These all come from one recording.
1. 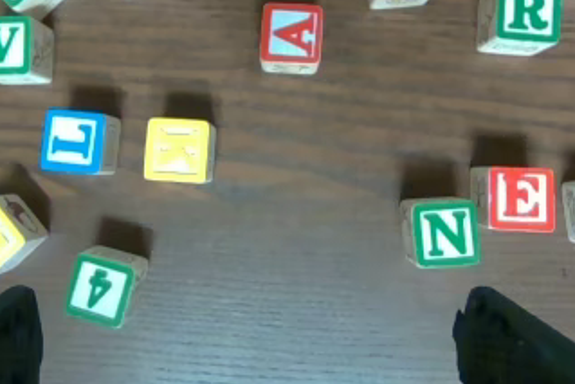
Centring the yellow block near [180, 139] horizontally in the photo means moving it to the right.
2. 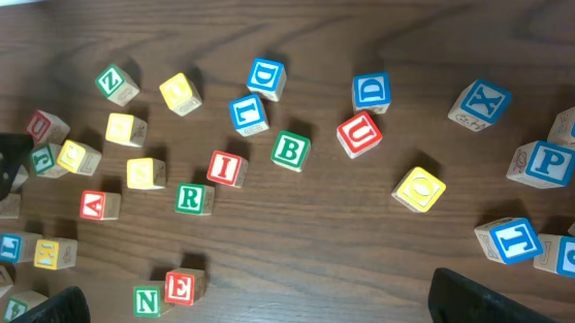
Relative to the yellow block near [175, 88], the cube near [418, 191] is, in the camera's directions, 224 millimetres to the right, 107 millimetres down and 63 millimetres back.
